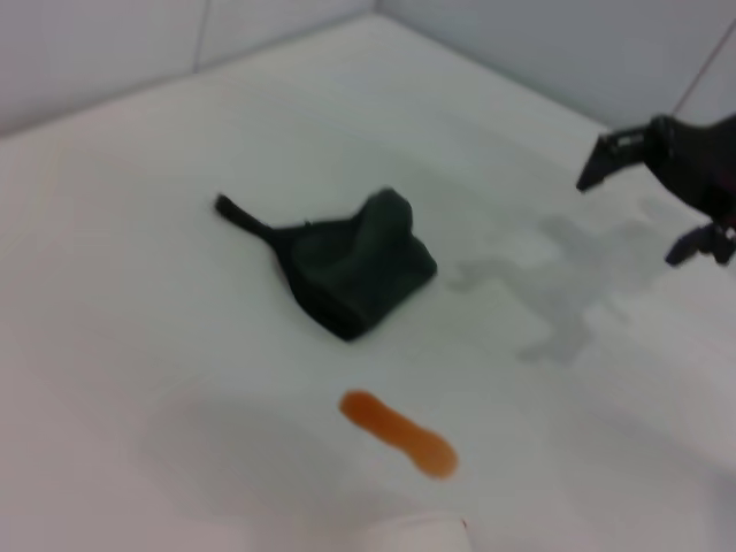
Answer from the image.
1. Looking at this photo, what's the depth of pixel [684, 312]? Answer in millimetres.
Around 576 mm.
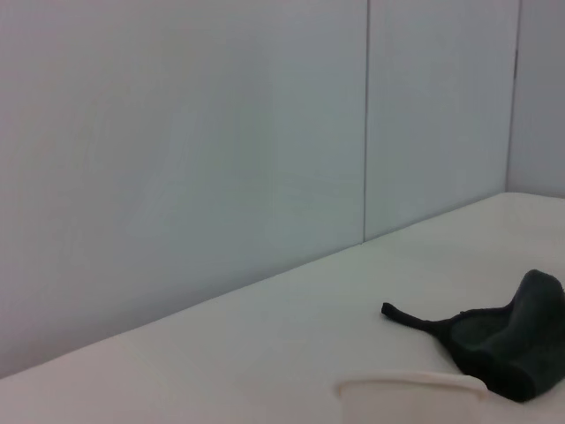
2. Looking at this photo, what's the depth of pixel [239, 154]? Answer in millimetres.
Around 487 mm.
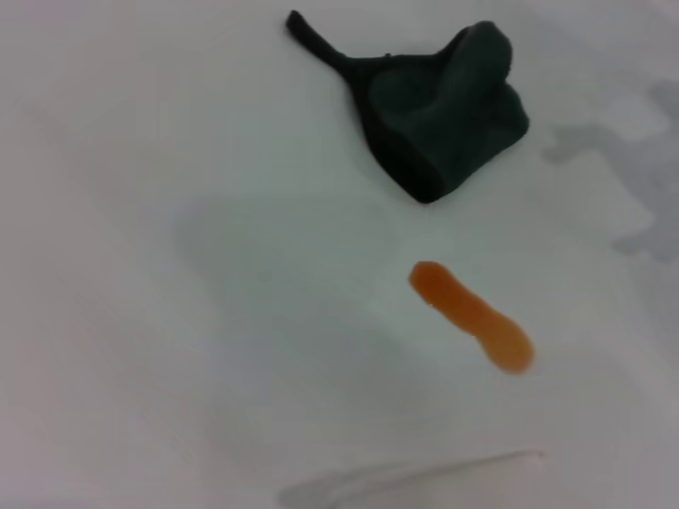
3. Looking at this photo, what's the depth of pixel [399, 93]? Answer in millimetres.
Around 366 mm.
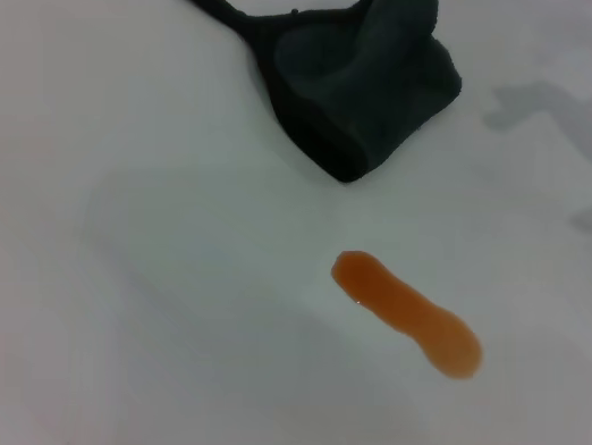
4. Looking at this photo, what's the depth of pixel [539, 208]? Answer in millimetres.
Around 356 mm.
